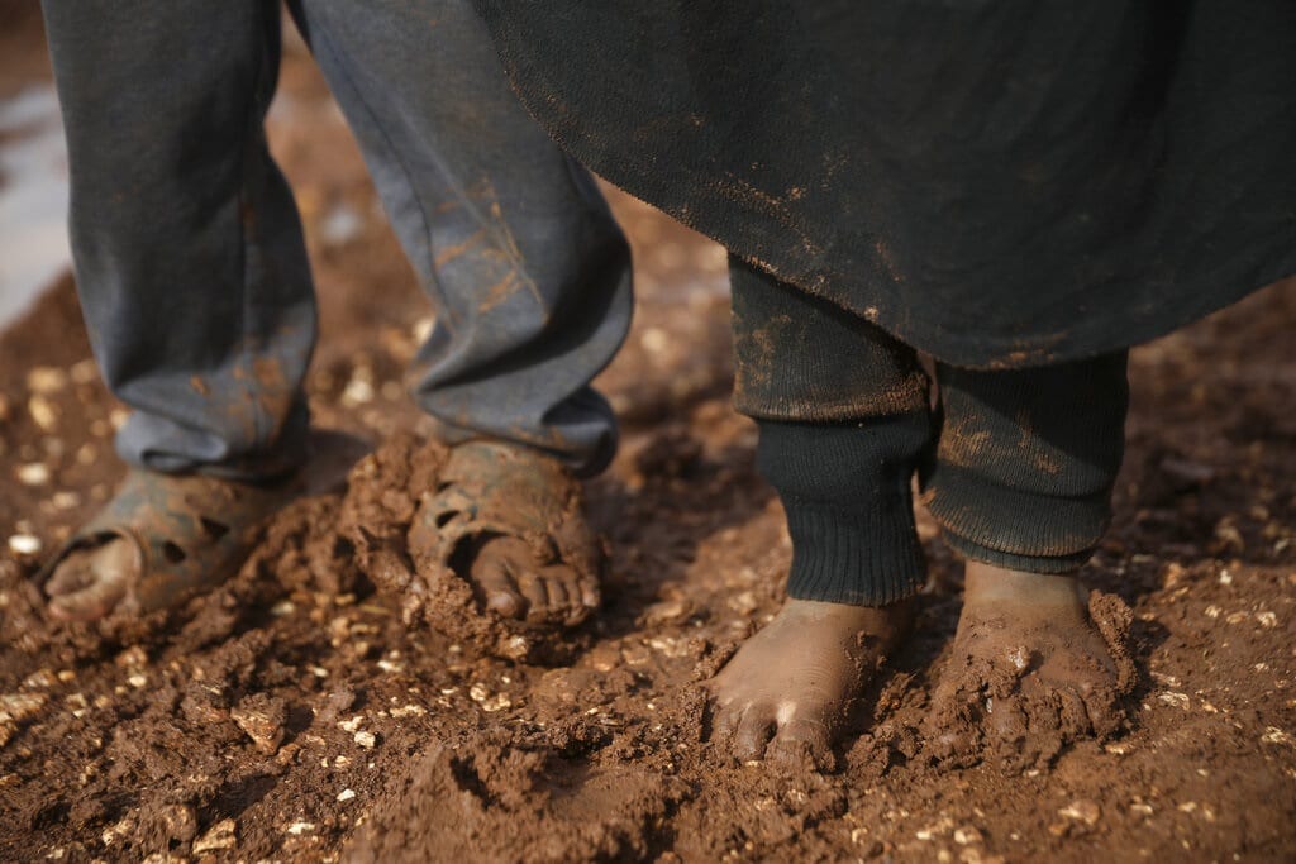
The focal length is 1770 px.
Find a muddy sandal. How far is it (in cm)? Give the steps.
Pixel: (174, 534)
Endpoints: (37, 578), (295, 492)
Size in the image = √((295 - 37)² + (578 - 492)²) = 272 px
Actual size ≈ 14.0 cm
Depth = focal length · actual size / size in the image = 1770 · 14.0 / 272 = 91.1 cm
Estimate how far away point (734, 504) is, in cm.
103.5
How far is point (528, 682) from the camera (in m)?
0.84
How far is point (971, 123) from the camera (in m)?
0.64
